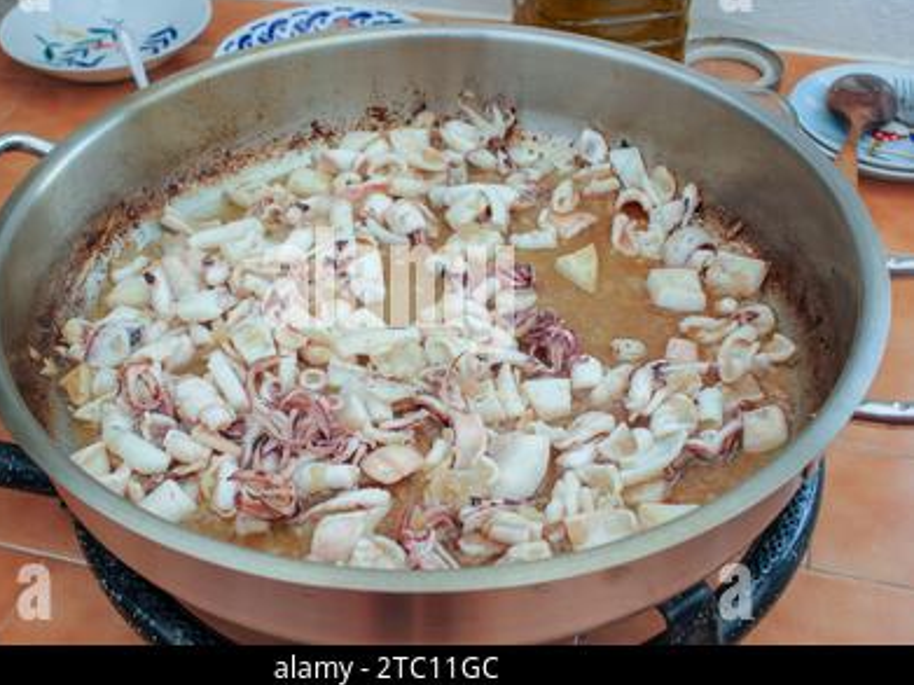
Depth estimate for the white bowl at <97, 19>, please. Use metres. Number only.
1.59
